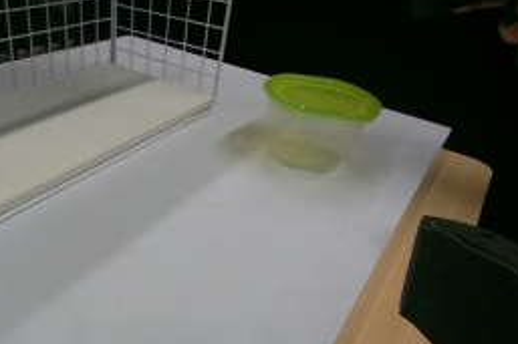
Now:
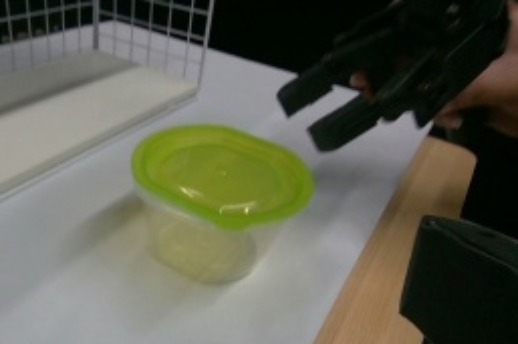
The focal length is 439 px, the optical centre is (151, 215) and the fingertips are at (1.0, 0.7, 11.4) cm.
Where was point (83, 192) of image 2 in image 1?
[102, 202]
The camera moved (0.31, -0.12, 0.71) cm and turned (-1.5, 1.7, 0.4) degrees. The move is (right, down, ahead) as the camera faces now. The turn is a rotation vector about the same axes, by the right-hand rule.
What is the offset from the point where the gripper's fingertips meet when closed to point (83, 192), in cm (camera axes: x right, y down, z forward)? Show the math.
Match in image 1: (102, 202)
Lens distortion: small
Corrected for the turn = (102, 202) rotated by (1.5, -1.7, -0.4) degrees = (89, 191)
Parallax in x = 89 - 83 = 6 px, too small to triangulate
Estimated depth ~ 33.0 cm
Right of the camera = (x - centre x) * depth / focal length = (83 - 151) * 33.0 / 439 = -5.1 cm
Down from the camera = (y - centre y) * depth / focal length = (192 - 215) * 33.0 / 439 = -1.7 cm
From the fingertips = (right, down, depth) - fingertips = (-5.1, -1.7, 33.0) - (1.0, 0.7, 11.4) = (-6.1, -2.4, 21.6) cm
If I closed now, would that point be between the fingertips? no
